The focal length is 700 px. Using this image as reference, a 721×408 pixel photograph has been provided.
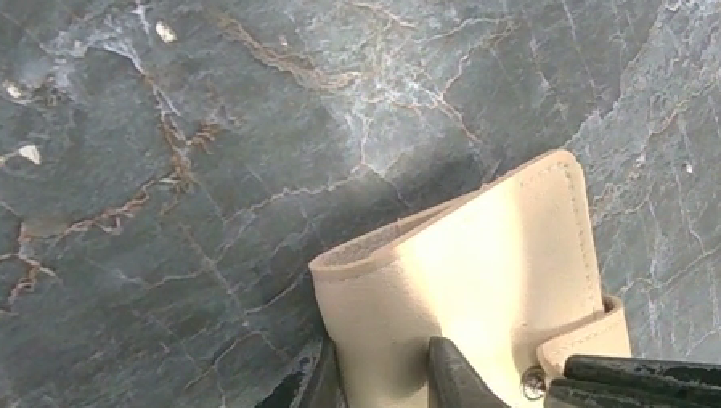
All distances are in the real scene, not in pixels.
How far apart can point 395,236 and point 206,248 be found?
0.038 meters

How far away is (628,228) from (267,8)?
4.95 inches

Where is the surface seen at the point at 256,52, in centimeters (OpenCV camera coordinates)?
(-2.0, -2.9, 13.8)

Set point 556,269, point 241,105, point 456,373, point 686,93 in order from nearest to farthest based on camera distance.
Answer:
point 456,373, point 241,105, point 556,269, point 686,93

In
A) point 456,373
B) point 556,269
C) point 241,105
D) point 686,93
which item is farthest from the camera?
point 686,93

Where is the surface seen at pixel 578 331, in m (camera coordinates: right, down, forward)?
(0.054, 0.032, 0.167)

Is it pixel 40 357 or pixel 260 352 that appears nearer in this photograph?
pixel 40 357

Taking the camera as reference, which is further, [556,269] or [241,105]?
[556,269]

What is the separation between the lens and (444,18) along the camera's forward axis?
16.1cm

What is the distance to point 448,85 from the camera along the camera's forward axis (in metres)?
0.163

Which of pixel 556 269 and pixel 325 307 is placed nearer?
pixel 325 307

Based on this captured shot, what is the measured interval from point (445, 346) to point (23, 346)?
3.01 inches

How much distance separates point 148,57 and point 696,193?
17.5cm

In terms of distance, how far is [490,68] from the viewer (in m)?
0.170

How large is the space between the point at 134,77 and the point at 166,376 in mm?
56

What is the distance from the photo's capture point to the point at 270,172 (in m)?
0.141

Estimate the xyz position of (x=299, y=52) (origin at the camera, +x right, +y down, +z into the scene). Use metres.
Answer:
(-0.012, -0.030, 0.143)

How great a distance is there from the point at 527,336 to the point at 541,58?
70 millimetres

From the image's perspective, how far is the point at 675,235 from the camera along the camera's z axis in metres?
0.217

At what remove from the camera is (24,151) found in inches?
4.63

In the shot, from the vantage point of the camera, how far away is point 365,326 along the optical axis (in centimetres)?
14.0

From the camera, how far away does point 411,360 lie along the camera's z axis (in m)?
0.144

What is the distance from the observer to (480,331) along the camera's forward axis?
153mm
